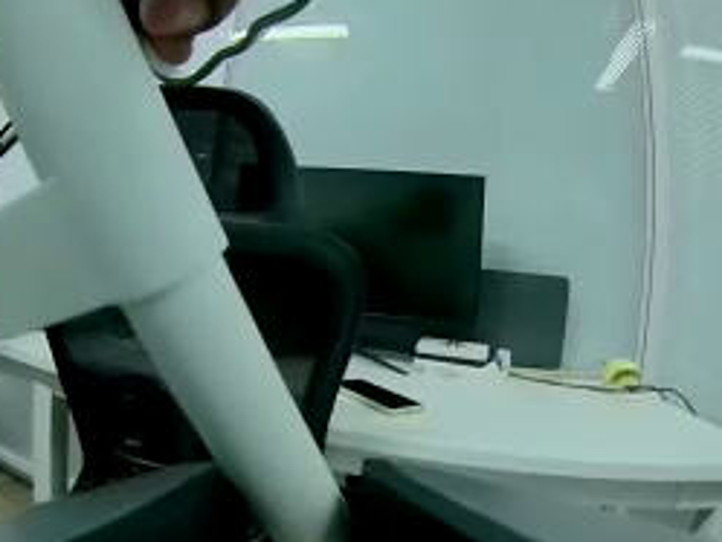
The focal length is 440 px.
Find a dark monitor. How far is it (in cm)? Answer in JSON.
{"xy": [416, 227], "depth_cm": 101.3}
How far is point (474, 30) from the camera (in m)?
1.165
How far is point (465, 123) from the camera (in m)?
1.150
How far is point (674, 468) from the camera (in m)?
0.425
